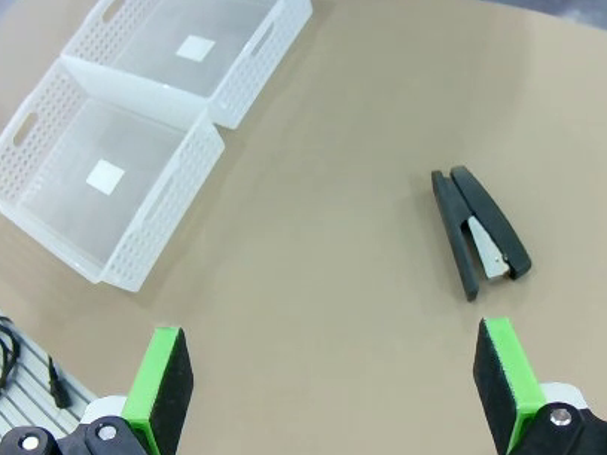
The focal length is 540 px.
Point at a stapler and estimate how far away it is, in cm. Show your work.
Position in the image: (481, 232)
Opposite edges: (448, 237), (505, 217)
Apparent size = sqrt((505 - 448)^2 + (237 - 217)^2) = 60 px
True size ≈ 5.4 cm
Distance from the camera = focal length * true size / apparent size = 540 * 5.4 / 60 = 48.6 cm
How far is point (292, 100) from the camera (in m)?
0.61
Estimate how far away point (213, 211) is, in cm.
57.0
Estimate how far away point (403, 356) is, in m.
0.45
